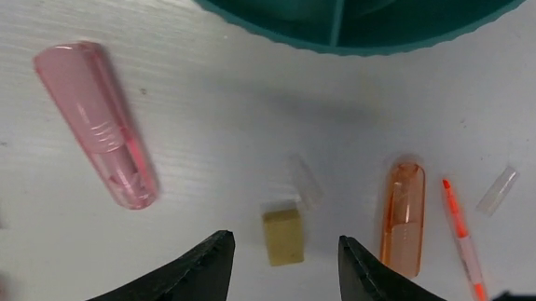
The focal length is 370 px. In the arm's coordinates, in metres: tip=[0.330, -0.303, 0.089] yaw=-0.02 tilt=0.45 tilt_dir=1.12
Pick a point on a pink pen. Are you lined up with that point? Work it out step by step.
Pink pen: at (73, 71)
Where the gripper would land: (265, 175)
Gap right in the picture ≈ -0.084 m
Gap up in the picture ≈ 0.061 m
Picture right, in the arm's axes = (cos(yaw), sin(yaw)) = (cos(-0.02), sin(-0.02)) = (1.000, -0.020)
Picture up, in the arm's axes = (-sin(yaw), cos(yaw)) = (0.020, 1.000)
Move = gap right × picture right + gap up × picture up = -0.084 × (1.000, -0.020) + 0.061 × (0.020, 1.000) = (-0.083, 0.063) m
Target = tip + move = (0.330, -0.303) + (-0.083, 0.063) = (0.247, -0.240) m
Length of the move = √((-0.083)² + 0.063²) = 0.104 m
Lined up (within 0.02 m)? 0.104 ≥ 0.02, so no
